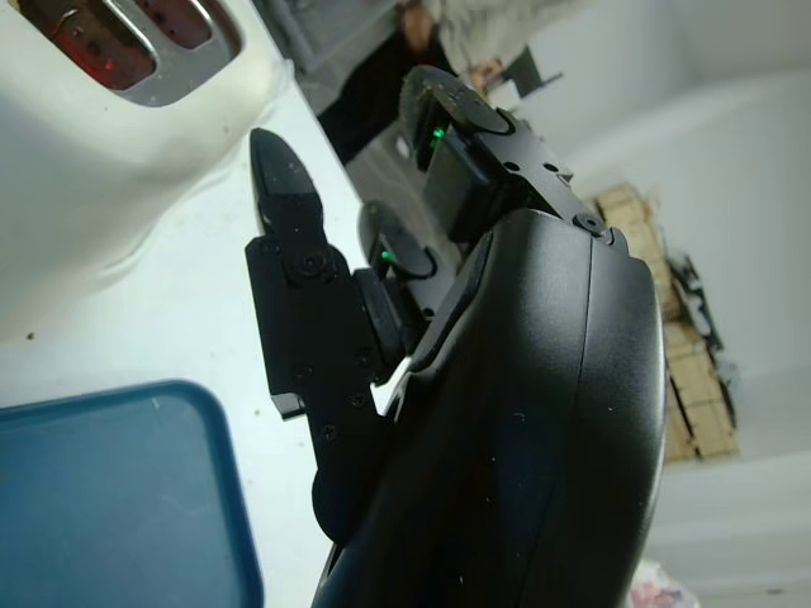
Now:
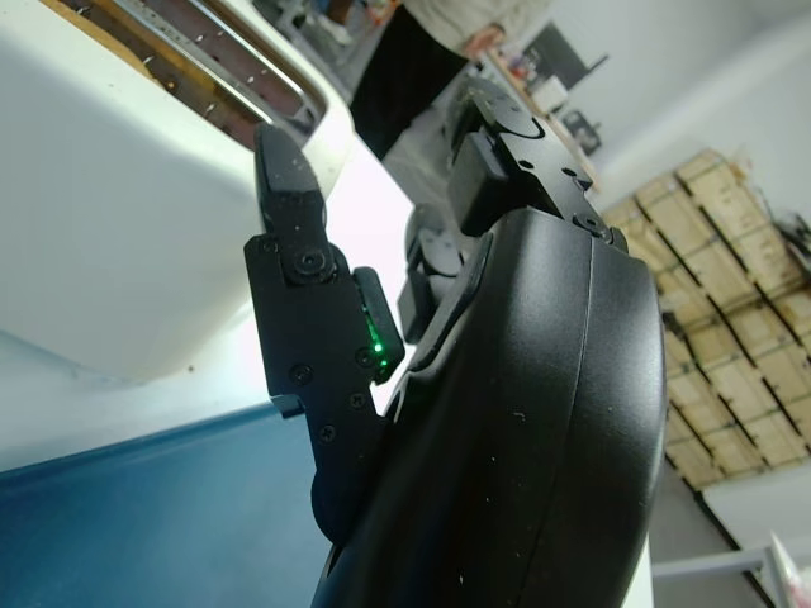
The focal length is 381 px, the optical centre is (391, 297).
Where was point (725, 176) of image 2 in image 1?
[636, 211]
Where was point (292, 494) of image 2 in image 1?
[143, 494]
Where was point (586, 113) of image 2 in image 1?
[533, 125]
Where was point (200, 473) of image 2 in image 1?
[22, 466]
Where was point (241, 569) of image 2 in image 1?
[64, 579]
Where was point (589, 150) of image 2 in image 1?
hidden
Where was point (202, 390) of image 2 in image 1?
[42, 364]
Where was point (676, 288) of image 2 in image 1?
hidden
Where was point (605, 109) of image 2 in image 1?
[551, 125]
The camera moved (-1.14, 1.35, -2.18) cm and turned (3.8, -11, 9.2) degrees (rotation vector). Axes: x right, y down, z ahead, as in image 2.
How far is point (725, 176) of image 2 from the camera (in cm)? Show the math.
In image 1: (636, 211)
Lens distortion: small
Corrected for the turn = (636, 211) rotated by (-3.8, 11, -9.2) degrees = (731, 176)
Disparity in x = 731 − 725 = 6 px, too small to triangulate
Depth ≈ 212.7 cm
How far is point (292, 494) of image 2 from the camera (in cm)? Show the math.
In image 1: (143, 494)
Lens distortion: small
Corrected for the turn = (143, 494) rotated by (-3.8, 11, -9.2) degrees = (263, 537)
Disparity in y = 537 − 494 = 43 px
Pixels from centre = 537 − 297 = 240 px
Depth = (focal length × move down − pixels from centre × move ahead) / disparity = (381 × 1.35 − 240 × (-2.18)) / 43 = (514.35 − (-523.2)) / 43 = 1037.55 / 43 = 24.1 cm
